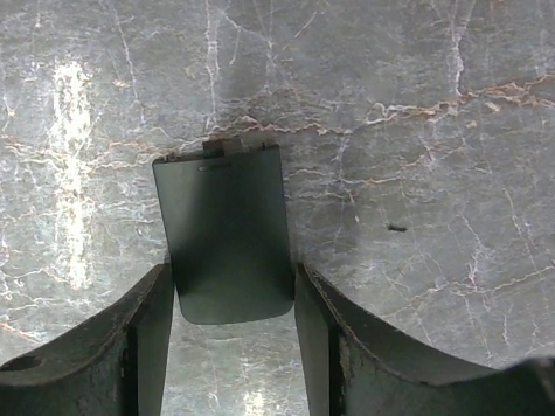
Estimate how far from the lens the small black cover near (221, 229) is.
14 centimetres
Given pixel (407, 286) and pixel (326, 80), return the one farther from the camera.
pixel (407, 286)
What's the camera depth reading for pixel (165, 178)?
13 centimetres
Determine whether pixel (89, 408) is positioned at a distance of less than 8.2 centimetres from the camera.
yes
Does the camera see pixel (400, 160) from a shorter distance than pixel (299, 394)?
yes
